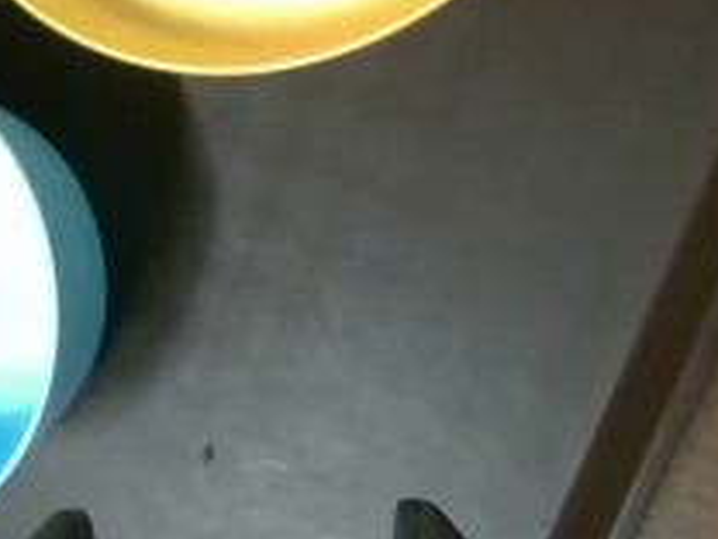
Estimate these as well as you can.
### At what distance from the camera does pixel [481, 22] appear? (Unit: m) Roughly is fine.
0.26 meters

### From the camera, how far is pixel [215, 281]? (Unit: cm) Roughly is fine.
28 centimeters

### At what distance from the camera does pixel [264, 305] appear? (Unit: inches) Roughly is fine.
11 inches

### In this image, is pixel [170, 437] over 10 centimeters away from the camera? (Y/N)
Y

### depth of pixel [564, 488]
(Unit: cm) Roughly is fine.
27 centimeters

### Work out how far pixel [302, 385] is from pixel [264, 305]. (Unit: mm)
22 millimeters

